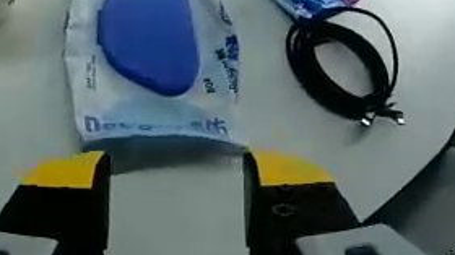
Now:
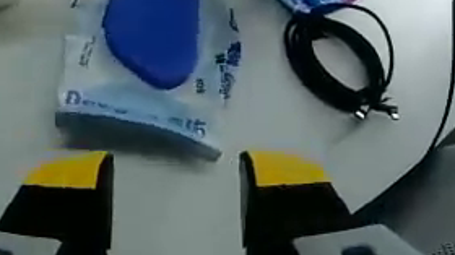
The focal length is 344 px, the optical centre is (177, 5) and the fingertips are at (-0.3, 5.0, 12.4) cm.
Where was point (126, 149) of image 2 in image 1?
[129, 160]
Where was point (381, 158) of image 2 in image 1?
[387, 164]
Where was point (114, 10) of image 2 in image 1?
[107, 19]
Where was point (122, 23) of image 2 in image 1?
[118, 32]
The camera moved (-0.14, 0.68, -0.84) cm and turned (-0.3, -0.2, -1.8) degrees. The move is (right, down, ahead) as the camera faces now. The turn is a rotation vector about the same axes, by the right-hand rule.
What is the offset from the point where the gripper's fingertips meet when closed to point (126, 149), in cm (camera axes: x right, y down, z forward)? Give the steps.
Same point in image 1: (129, 160)
Lens distortion: too large to triangulate
Depth ≈ 20.0 cm
Right of the camera ≈ -3.1 cm
Down from the camera ≈ 9.0 cm
From the fingertips = (right, down, depth) - fingertips = (-3.1, 9.0, 20.0) - (-0.3, 5.0, 12.4) = (-2.8, 4.0, 7.6) cm
Is that point where the fingertips would close? no
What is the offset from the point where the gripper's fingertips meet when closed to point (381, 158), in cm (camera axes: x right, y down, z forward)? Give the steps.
Same point in image 1: (387, 164)
Lens distortion: too large to triangulate
Depth ≈ 22.9 cm
Right of the camera ≈ 17.0 cm
Down from the camera ≈ 12.7 cm
From the fingertips = (right, down, depth) - fingertips = (17.0, 12.7, 22.9) - (-0.3, 5.0, 12.4) = (17.3, 7.7, 10.5) cm
Is that point where the fingertips would close? no
